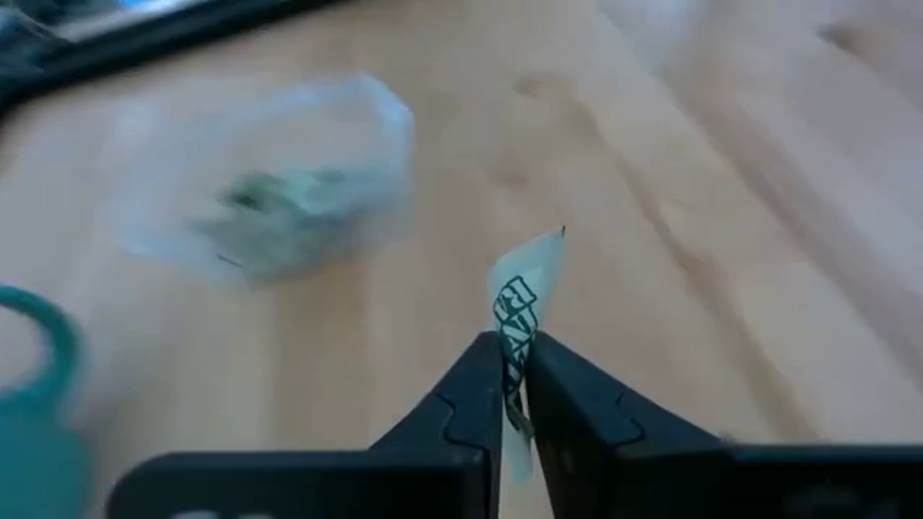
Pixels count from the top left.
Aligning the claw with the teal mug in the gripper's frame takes 17.6 centimetres to the left and 7.6 centimetres down.
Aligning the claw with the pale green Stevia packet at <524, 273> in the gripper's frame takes 0.3 centimetres to the right and 1.7 centimetres up.
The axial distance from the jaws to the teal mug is 4.9 centimetres.
